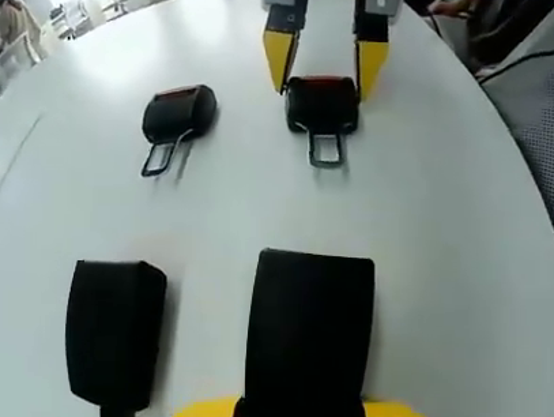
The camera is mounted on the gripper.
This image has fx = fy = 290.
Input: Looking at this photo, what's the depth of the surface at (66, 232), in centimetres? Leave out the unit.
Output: 17
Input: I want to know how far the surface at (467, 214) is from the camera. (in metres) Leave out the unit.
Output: 0.15
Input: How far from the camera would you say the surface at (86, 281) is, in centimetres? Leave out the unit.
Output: 11
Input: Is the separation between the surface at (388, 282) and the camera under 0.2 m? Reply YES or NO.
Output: YES.
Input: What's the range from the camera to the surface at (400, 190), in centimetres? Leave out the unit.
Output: 16
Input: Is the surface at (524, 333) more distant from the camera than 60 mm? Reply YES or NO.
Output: YES.
